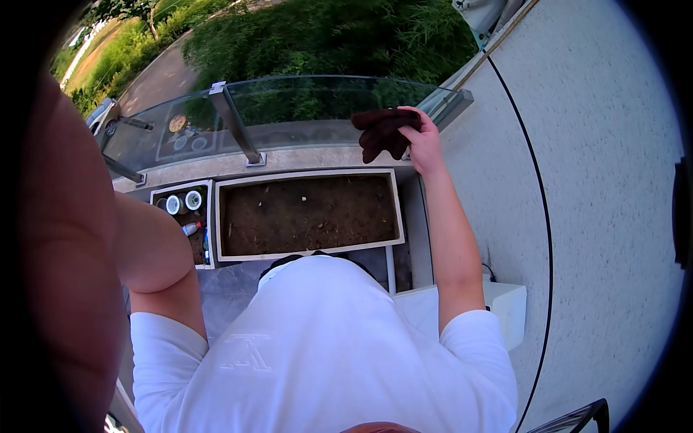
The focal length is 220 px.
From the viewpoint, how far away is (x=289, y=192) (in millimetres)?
1251

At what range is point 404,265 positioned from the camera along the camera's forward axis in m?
1.61

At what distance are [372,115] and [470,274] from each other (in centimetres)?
34.5

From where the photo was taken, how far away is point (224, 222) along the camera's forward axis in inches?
45.39

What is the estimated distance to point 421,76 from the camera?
74.19 inches

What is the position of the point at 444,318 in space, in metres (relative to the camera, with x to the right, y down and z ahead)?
(0.165, 0.187, 0.341)

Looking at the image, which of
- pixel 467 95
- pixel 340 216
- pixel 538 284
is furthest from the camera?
pixel 340 216

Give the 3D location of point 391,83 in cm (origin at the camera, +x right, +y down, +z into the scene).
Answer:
(42.0, -140.1, 205.0)

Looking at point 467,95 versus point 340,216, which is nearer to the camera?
point 467,95

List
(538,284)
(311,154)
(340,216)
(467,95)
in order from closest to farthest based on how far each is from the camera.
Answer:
(538,284), (467,95), (311,154), (340,216)

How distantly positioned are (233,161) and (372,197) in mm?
838

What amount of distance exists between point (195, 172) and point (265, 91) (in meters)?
1.78

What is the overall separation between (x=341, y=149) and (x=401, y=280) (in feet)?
3.35

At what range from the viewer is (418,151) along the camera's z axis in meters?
0.40

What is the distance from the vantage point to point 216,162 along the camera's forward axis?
1035 mm

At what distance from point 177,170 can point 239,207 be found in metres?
0.47

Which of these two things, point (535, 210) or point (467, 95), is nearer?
point (535, 210)

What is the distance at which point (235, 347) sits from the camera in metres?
0.20

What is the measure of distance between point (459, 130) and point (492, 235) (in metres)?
0.50

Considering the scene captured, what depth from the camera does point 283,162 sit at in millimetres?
1112

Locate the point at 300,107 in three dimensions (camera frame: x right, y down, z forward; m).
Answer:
(-0.603, -1.246, 2.312)

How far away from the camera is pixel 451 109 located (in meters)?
0.76

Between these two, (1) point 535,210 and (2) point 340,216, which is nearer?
(1) point 535,210
